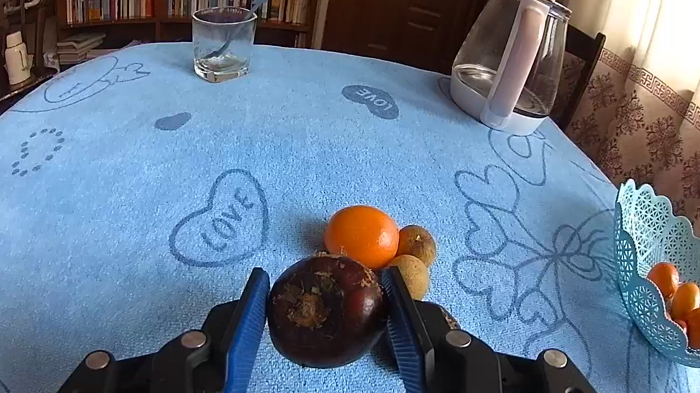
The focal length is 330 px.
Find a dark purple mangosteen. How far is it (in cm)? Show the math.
Pixel: (326, 313)
Edges: (268, 325), (385, 296)
Span in pixels = √((385 − 268)² + (325 − 296)²) = 121 px
Actual span ≈ 4.1 cm
Distance = focal length × actual span ÷ span in pixels = 330 × 4.1 ÷ 121 = 11.2 cm
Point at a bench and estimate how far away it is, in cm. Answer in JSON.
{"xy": [112, 245], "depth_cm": 16.6}
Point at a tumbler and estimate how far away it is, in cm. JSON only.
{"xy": [223, 44], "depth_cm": 33.6}
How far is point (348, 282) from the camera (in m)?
0.107
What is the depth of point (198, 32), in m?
0.322
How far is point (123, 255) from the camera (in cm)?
16.4
